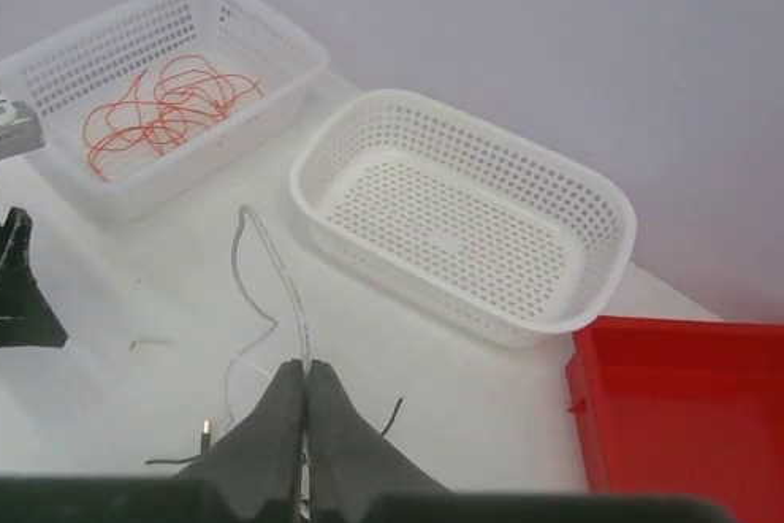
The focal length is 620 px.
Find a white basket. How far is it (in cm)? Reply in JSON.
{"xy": [458, 214], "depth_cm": 76.1}
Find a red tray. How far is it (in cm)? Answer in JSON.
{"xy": [688, 406], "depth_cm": 63.6}
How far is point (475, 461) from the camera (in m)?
0.598
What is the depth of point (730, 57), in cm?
53.9
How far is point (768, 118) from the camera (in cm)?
54.8
